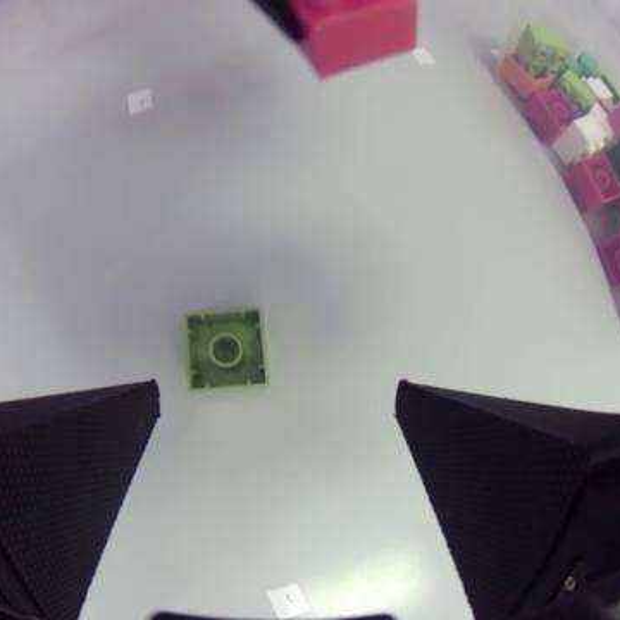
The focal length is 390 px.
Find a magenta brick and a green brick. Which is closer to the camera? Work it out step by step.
Magenta brick: pixel (595, 181), depth: about 18.1 cm
Green brick: pixel (226, 362), depth: about 15.7 cm
Depths: 15.7 < 18.1
Answer: green brick
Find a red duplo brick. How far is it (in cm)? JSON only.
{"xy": [357, 31], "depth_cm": 8.3}
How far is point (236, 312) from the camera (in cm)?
15.5
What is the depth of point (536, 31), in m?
0.171
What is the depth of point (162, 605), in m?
0.134
